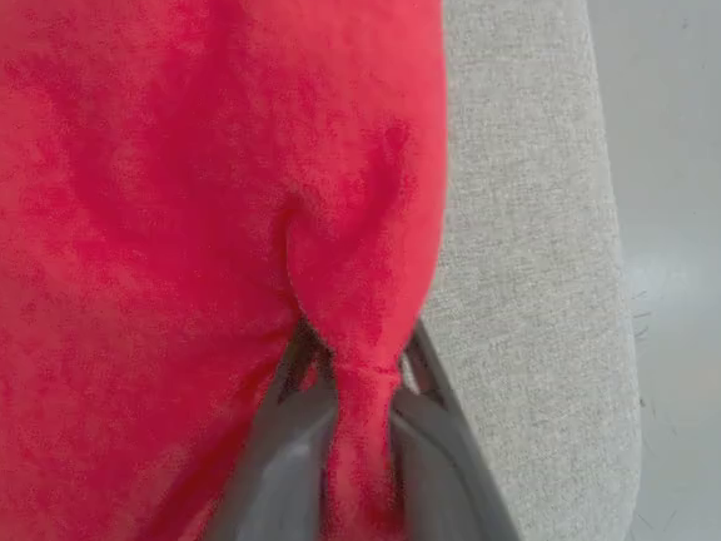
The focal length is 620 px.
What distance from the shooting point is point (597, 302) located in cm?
21.1

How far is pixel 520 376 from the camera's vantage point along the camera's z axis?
0.653ft

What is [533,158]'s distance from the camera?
7.95 inches

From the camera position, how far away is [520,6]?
0.200m

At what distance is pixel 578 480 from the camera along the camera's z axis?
8.21 inches

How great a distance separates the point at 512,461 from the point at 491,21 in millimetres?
139

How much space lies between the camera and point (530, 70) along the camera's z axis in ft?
0.661

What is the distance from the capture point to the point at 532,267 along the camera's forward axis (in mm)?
201

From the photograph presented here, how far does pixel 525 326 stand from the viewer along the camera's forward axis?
20.0 centimetres

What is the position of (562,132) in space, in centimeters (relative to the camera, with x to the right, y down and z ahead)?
(6.7, -4.6, 20.7)

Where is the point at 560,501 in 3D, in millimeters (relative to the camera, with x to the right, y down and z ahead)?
(65, 75, 206)

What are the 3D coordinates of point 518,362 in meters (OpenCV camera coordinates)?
(0.050, 0.029, 0.199)

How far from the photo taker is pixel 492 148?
195 mm

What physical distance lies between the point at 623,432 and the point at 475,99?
123mm
